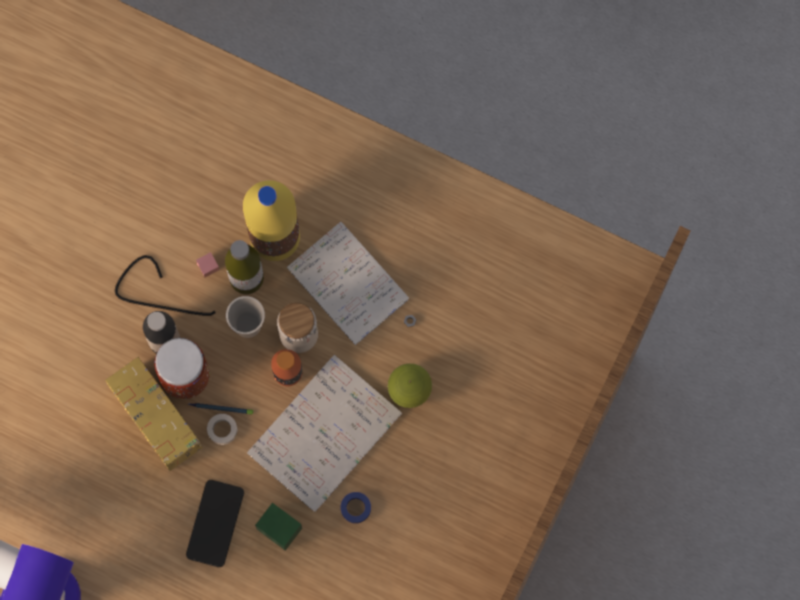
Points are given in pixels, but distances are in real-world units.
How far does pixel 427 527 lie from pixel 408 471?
10.2 cm

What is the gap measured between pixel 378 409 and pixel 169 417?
0.361 meters

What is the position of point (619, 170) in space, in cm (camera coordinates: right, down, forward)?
(45.8, -27.0, 602.7)

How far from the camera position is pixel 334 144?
5089mm

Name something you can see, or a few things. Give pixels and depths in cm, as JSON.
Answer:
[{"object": "book", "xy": [324, 433], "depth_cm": 497.4}]

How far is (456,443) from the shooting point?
4983mm

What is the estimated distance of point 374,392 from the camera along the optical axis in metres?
4.988

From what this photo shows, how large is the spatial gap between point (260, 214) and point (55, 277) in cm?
45.8

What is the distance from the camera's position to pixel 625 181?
602.2cm

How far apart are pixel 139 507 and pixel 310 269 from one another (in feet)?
1.665

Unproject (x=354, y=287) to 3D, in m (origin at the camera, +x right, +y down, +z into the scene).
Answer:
(-0.079, -0.022, 5.026)

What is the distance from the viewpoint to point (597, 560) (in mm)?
5864

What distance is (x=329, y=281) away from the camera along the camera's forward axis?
5028 millimetres

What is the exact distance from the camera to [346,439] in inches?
195.74

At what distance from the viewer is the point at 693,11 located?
6.096 m
